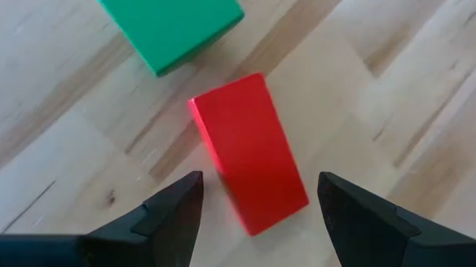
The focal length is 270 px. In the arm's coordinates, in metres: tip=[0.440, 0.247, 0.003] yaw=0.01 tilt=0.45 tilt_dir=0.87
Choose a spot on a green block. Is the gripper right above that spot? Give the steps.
Green block: pixel (170, 24)
Going straight down, the gripper lands at: (265, 185)
Gap right in the picture ≈ -0.038 m
Gap up in the picture ≈ 0.058 m
Picture right, in the arm's axes = (cos(yaw), sin(yaw)) = (cos(0.01), sin(0.01)) = (1.000, 0.010)
Picture up, in the arm's axes = (-sin(yaw), cos(yaw)) = (-0.010, 1.000)
Move = gap right · picture right + gap up · picture up = -0.038 · (1.000, 0.010) + 0.058 · (-0.010, 1.000) = (-0.039, 0.058) m
Goal = tip + move = (0.440, 0.247) + (-0.039, 0.058) = (0.401, 0.305) m
Distance to move = √((-0.039)² + 0.058²) = 0.070 m
Lined up (within 0.02 m)? 0.070 ≥ 0.02, so no
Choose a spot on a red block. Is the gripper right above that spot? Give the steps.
Red block: pixel (249, 163)
Going straight down, the gripper lands at: (265, 185)
Gap right in the picture ≈ -0.009 m
Gap up in the picture ≈ 0.010 m
Picture right, in the arm's axes = (cos(yaw), sin(yaw)) = (cos(0.01), sin(0.01)) = (1.000, 0.010)
Picture up, in the arm's axes = (-sin(yaw), cos(yaw)) = (-0.010, 1.000)
Move = gap right · picture right + gap up · picture up = -0.009 · (1.000, 0.010) + 0.010 · (-0.010, 1.000) = (-0.009, 0.010) m
Goal = tip + move = (0.440, 0.247) + (-0.009, 0.010) = (0.431, 0.257) m
Distance to move = √((-0.009)² + 0.010²) = 0.013 m
Lined up (within 0.02 m)? 0.013 < 0.02, so yes
